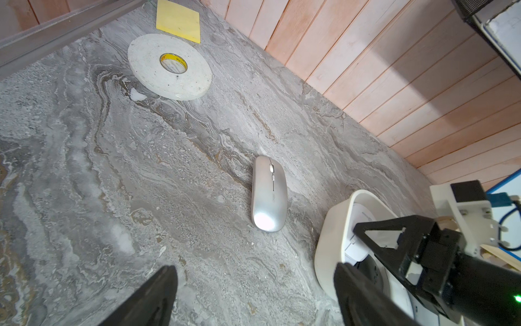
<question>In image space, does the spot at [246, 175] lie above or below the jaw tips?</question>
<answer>In the image, the spot at [246, 175] is above the jaw tips.</answer>
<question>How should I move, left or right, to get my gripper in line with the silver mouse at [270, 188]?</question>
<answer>Confirmed: right.</answer>
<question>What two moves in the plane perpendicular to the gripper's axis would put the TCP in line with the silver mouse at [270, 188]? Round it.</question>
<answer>You'd move 2 cm to the right and 6 cm down.</answer>
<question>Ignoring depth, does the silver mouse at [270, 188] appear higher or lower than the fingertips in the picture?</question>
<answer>In the picture, the silver mouse at [270, 188] appears higher than the fingertips.</answer>
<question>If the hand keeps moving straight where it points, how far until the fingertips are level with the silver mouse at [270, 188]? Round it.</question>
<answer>Close to 16 cm.</answer>
